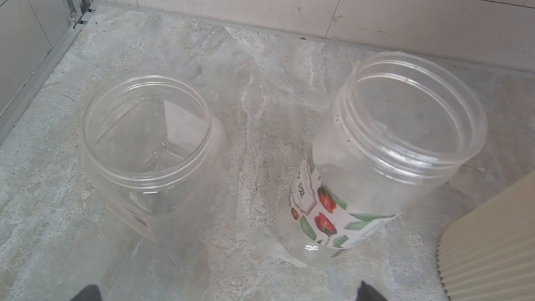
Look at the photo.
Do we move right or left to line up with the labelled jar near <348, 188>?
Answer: right
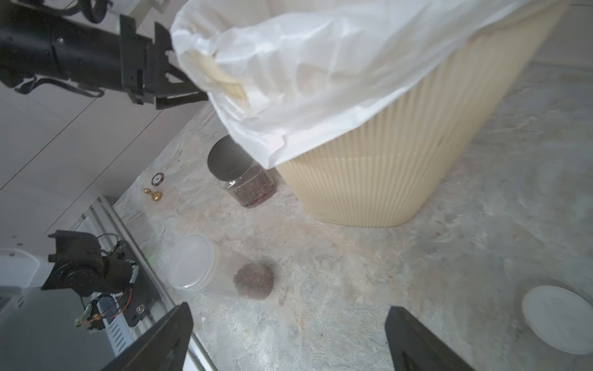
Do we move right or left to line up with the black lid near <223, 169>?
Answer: left
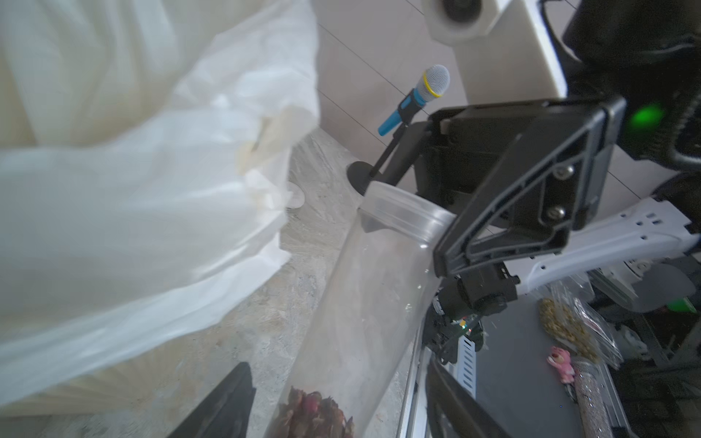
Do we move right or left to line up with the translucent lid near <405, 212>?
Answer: right
